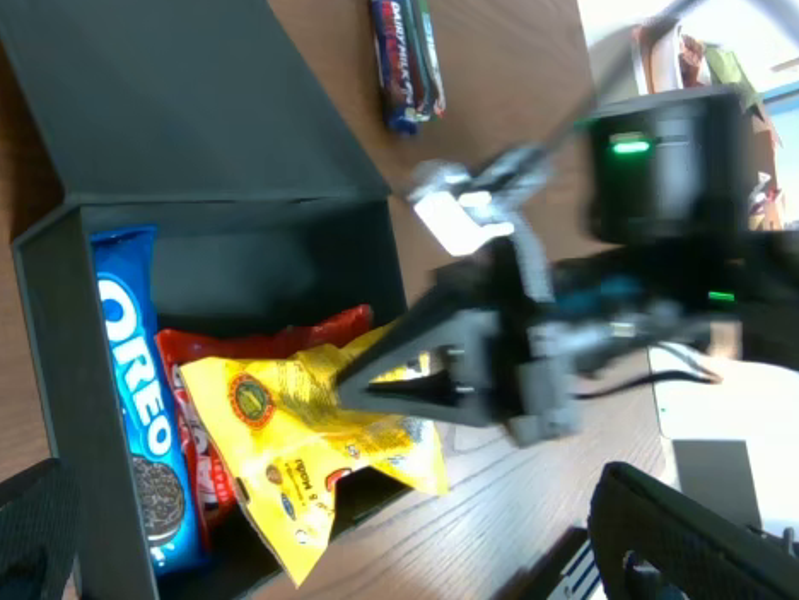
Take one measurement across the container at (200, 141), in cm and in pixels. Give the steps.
True span ≈ 20.9 cm
Opposite edges: (23, 303), (394, 248)
Span in the image = √((394 - 23)² + (303 - 248)²) = 375 px
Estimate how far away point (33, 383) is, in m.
0.269
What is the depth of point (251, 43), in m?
0.360
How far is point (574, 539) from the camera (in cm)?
64.0
